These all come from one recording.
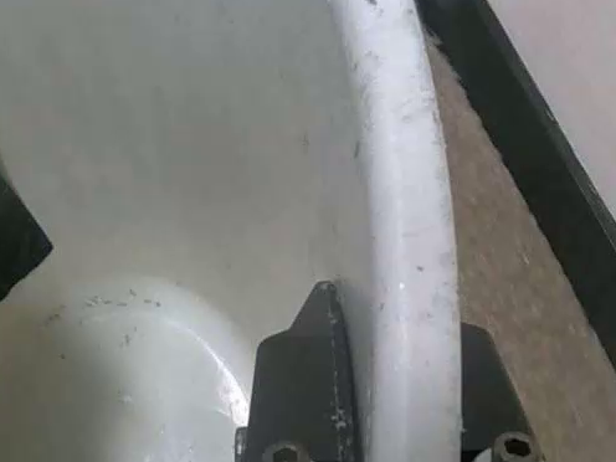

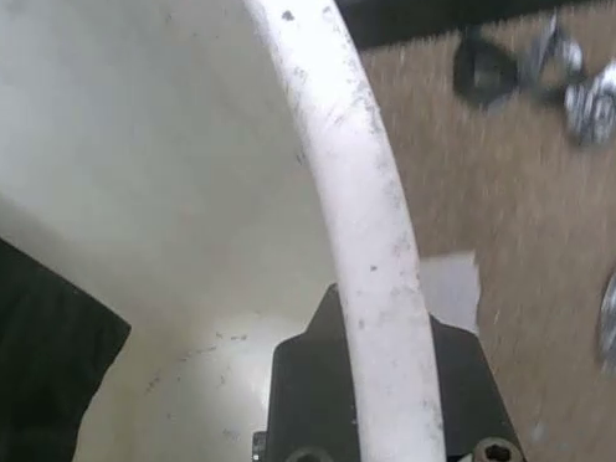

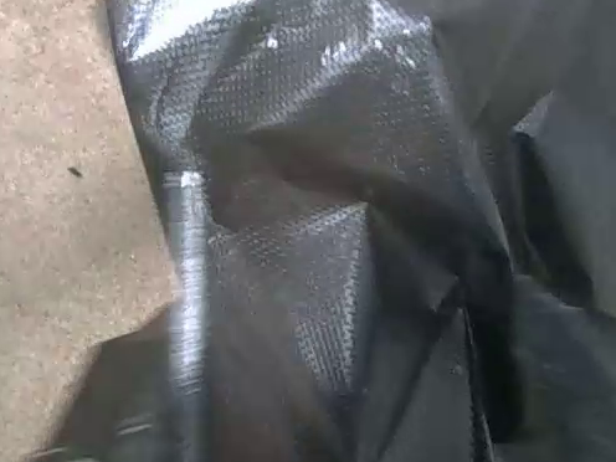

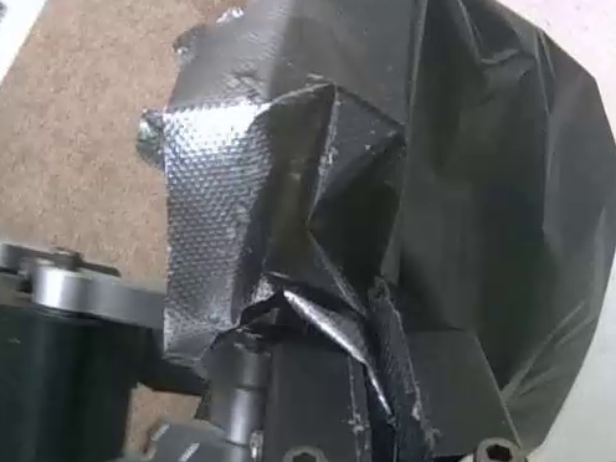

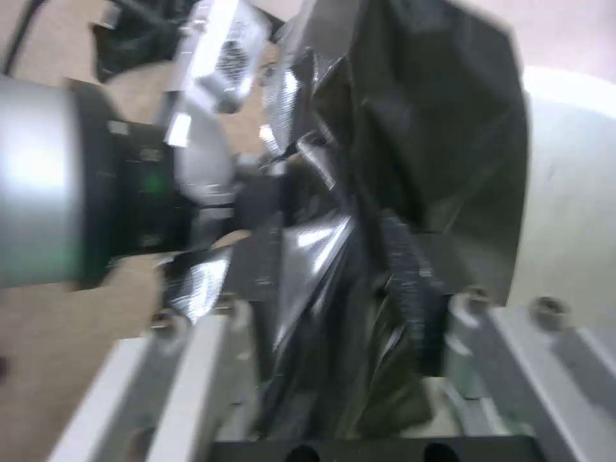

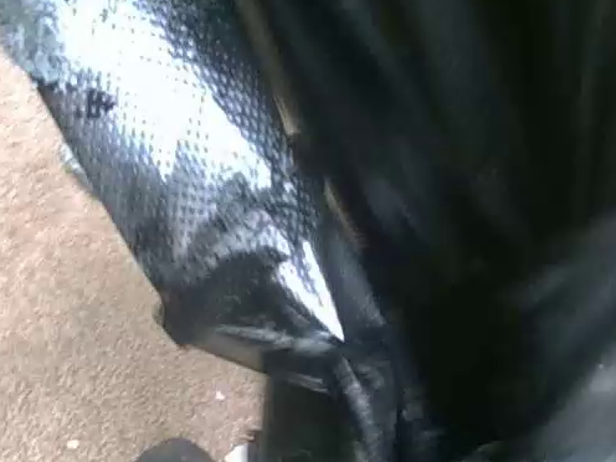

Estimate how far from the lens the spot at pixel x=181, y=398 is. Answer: Approx. 0.375 m
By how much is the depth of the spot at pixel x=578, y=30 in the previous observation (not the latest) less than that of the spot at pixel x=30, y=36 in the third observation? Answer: 0.138 m
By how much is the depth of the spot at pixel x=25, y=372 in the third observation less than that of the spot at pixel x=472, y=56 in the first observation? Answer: 0.068 m
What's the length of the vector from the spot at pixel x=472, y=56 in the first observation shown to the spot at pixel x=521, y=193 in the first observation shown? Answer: Approx. 0.089 m
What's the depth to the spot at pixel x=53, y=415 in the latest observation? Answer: Approx. 0.333 m
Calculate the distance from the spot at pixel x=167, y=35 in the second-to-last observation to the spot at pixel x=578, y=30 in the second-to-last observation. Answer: Approx. 0.746 m
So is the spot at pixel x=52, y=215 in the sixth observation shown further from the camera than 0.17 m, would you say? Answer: Yep
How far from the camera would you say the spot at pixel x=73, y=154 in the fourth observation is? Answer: Approx. 0.578 m
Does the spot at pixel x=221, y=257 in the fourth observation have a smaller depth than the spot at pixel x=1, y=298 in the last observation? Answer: Yep
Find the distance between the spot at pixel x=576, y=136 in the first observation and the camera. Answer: Approx. 0.432 m
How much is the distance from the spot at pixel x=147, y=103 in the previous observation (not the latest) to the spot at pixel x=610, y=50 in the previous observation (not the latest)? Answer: Approx. 0.790 m
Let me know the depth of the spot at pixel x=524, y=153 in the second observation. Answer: Approx. 0.483 m
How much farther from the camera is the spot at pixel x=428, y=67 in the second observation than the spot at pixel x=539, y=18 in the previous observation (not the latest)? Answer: 0.127 m
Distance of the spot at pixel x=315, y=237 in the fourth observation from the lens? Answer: Approx. 0.119 m
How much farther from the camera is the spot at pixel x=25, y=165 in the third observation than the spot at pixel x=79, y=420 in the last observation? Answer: 0.134 m
